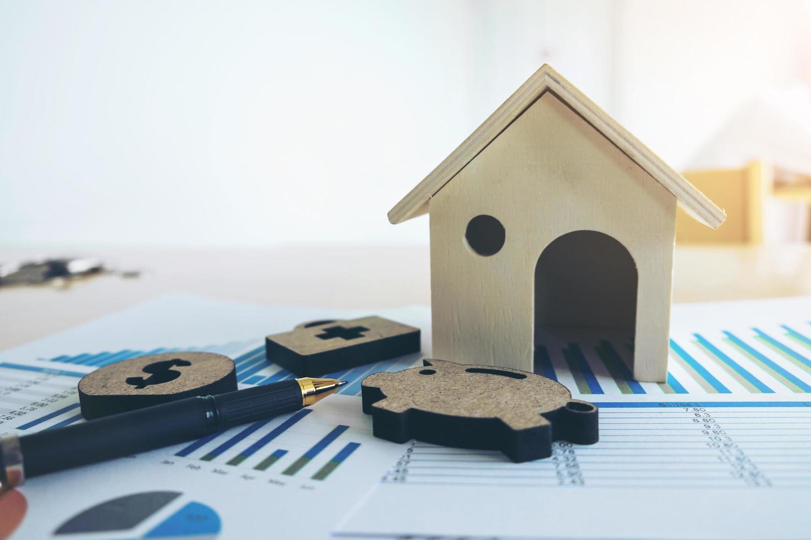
width (the wooden house model at column 551, row 232) (cm) = 9.4
camera proximity the wooden plus sign piece at column 341, row 345 vs the piggy bank cutout at column 477, row 409 = piggy bank cutout
the pen barrel at column 118, row 435 ↔ the triangular gable roof at column 583, row 110 distance (cm) = 16.8
length of the piggy bank cutout at column 477, row 409 (cm) = 6.4
the wooden plus sign piece at column 341, row 345 longest visible dimension (cm) = 5.6
the wooden house model at column 551, row 232 depth estimate (cm) = 27.0
